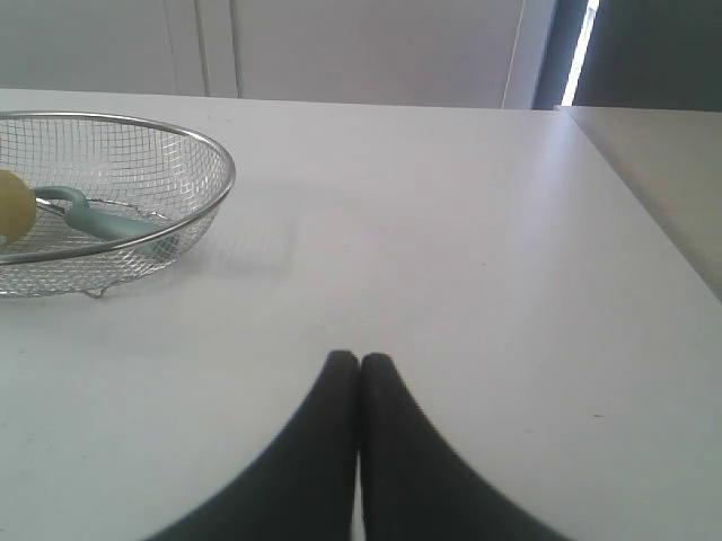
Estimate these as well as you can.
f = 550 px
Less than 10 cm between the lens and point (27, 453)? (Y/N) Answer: N
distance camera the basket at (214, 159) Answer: I'd say 42.0 cm.
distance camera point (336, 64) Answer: Close to 87.9 cm.
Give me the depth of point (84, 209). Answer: 42.8 cm or so.
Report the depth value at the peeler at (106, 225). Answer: Depth: 40.9 cm.
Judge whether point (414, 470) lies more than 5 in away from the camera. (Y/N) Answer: N
